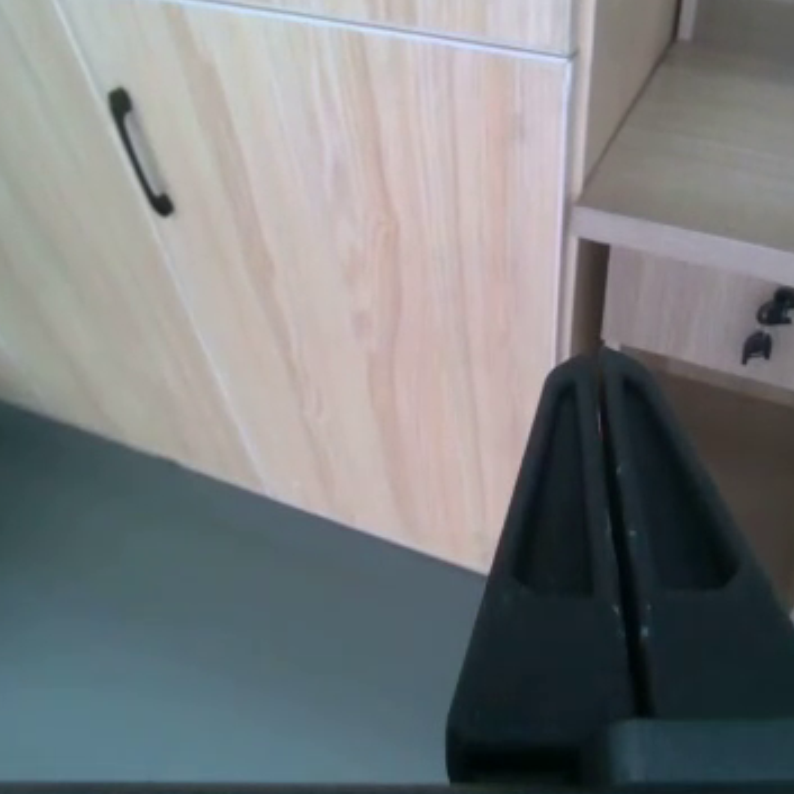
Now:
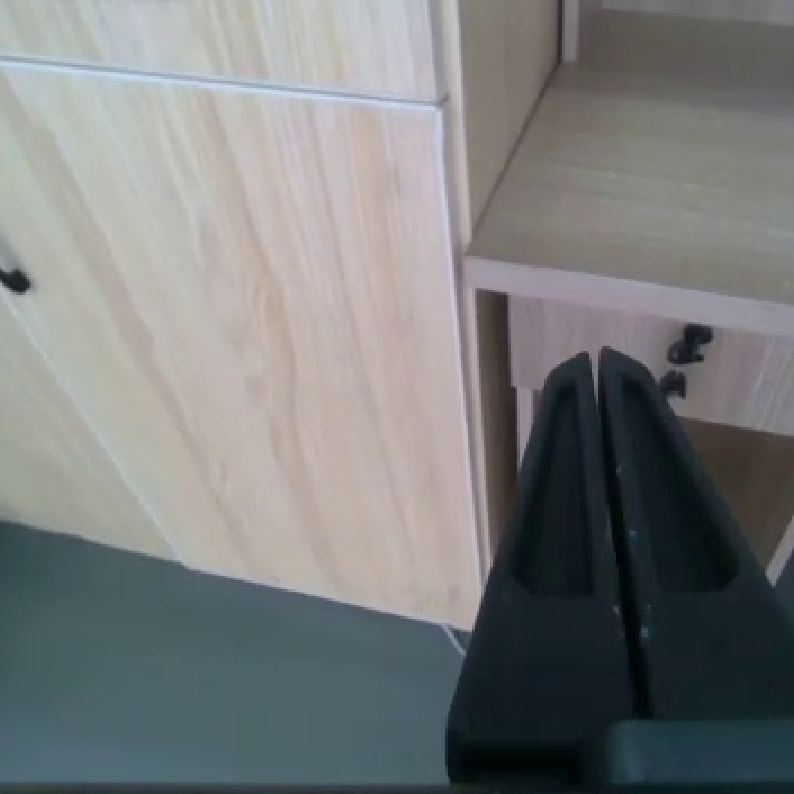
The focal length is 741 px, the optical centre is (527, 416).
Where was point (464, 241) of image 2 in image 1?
[575, 192]
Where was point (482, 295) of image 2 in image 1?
[585, 245]
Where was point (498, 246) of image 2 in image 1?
[606, 199]
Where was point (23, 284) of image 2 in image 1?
[167, 208]
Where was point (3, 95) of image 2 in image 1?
[179, 30]
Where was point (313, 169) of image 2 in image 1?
[446, 114]
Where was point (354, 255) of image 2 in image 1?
[471, 198]
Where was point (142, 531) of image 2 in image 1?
[234, 459]
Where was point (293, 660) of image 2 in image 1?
[360, 595]
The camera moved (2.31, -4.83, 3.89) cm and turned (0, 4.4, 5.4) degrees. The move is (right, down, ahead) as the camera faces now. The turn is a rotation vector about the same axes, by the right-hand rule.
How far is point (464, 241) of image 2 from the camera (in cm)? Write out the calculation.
Match in image 1: (575, 192)
Lens distortion: small
Corrected for the turn = (575, 192) rotated by (0, -4.4, -5.4) degrees = (497, 191)
Shift in y = 191 − 241 = -50 px
Pixels from centre = 191 − 416 = -225 px
Depth = (focal length × move down − pixels from centre × move ahead) ÷ shift = (741 × (-4.83) − (-225) × 3.89) ÷ (-50) = (-3579.03 − (-875.25)) ÷ (-50) = -2703.78 ÷ (-50) = 54.1 cm
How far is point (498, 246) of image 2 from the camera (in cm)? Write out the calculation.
Match in image 1: (606, 199)
Lens distortion: small
Corrected for the turn = (606, 199) rotated by (0, -4.4, -5.4) degrees = (528, 196)
Shift in y = 196 − 246 = -50 px
Pixels from centre = 196 − 416 = -220 px
Depth = (focal length × move down − pixels from centre × move ahead) ÷ shift = (741 × (-4.83) − (-220) × 3.89) ÷ (-50) = (-3579.03 − (-855.8)) ÷ (-50) = -2723.23 ÷ (-50) = 54.5 cm
